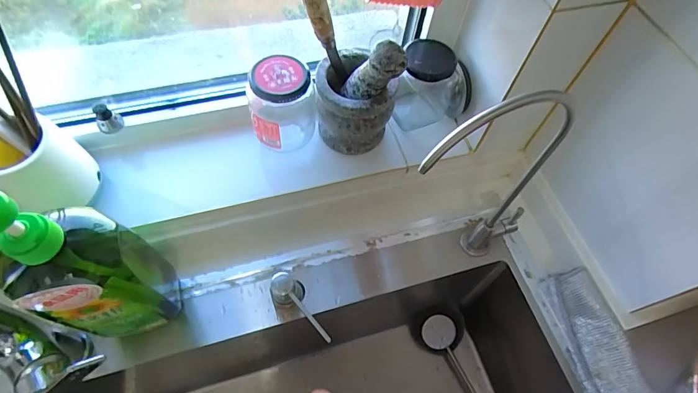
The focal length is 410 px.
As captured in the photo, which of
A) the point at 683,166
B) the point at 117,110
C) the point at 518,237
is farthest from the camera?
the point at 518,237

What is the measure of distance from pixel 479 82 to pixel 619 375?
1.292ft

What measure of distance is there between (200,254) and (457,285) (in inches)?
17.19

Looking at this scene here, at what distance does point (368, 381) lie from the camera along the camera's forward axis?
68.8 cm

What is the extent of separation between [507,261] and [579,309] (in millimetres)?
105

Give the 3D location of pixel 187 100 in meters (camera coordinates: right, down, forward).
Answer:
(-0.219, -0.130, 0.551)

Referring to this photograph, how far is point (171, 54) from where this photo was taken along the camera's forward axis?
0.690 metres

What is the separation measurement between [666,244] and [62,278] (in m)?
0.592

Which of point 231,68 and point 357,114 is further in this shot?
point 231,68

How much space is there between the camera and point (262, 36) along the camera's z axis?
2.380ft

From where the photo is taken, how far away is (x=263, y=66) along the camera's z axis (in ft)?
1.552

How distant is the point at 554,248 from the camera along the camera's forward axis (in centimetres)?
58.1

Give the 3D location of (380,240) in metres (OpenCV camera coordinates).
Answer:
(0.045, 0.062, 0.579)

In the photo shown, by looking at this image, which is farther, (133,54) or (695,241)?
(133,54)

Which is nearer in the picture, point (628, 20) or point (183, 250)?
point (628, 20)

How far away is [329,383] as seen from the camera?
68.3 centimetres

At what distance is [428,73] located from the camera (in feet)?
1.676

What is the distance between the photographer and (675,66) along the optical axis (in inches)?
14.96

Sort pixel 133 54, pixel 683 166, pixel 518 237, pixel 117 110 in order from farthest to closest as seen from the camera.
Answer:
1. pixel 133 54
2. pixel 518 237
3. pixel 117 110
4. pixel 683 166

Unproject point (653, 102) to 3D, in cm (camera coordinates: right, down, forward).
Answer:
(30.6, -9.5, 40.9)

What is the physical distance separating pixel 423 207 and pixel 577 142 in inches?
9.00

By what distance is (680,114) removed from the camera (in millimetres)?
388

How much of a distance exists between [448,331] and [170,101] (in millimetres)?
559
